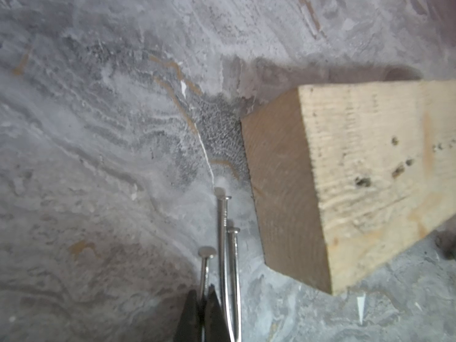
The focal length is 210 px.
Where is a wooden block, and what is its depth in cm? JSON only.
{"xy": [370, 160], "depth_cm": 9.3}
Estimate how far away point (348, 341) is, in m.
0.14
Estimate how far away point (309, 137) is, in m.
0.08
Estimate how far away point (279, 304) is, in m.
0.12
